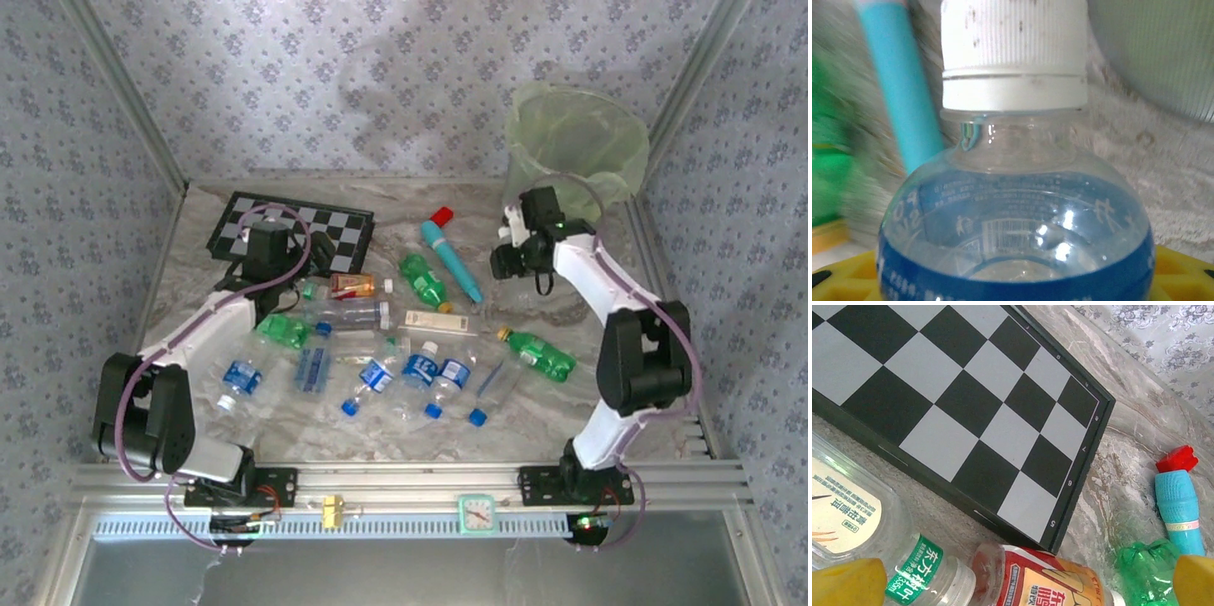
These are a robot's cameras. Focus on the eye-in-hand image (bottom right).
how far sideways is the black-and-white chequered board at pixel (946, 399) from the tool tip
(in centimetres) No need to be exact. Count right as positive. -6
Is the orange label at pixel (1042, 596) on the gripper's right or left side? right
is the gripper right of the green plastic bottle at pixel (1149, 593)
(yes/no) no
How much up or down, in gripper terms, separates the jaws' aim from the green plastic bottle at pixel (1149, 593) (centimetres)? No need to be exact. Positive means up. -15
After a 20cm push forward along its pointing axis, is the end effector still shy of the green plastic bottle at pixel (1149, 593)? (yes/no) no
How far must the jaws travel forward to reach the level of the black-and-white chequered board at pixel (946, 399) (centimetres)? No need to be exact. 14
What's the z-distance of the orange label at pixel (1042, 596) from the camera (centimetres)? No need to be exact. 19
